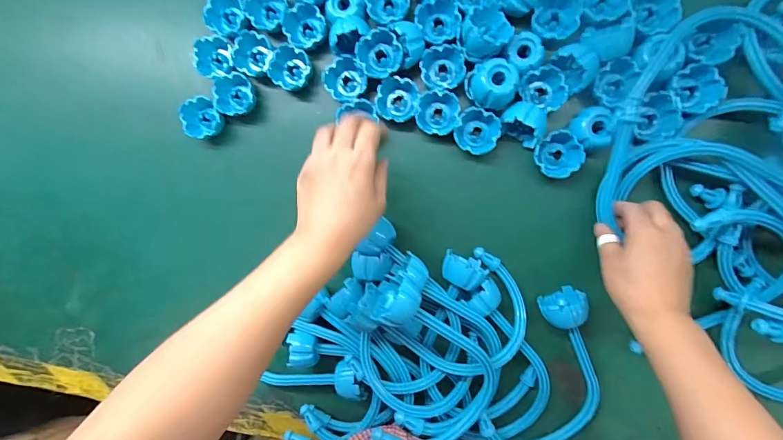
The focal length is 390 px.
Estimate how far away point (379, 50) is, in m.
0.417
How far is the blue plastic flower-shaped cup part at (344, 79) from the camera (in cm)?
45.5
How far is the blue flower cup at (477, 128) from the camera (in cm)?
43.7
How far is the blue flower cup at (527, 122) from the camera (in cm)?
41.6
